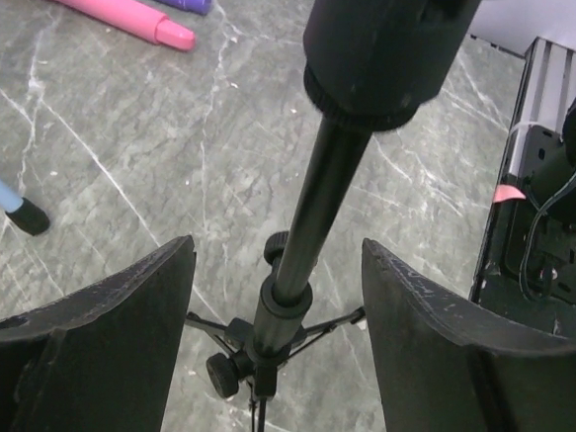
### my fingertips and the pink microphone: how far apart? Use cm. Reply in plain English.
About 40.6 centimetres straight-line.

### L/R offset to the tripod at (395, 6) from the tips? Use cm. Reply in plain English.
Around 1.9 centimetres right.

### At what distance from the camera does the tripod at (395, 6) appear? Use cm. Reply in plain English.
The camera is 5.2 centimetres from the tripod at (395, 6).

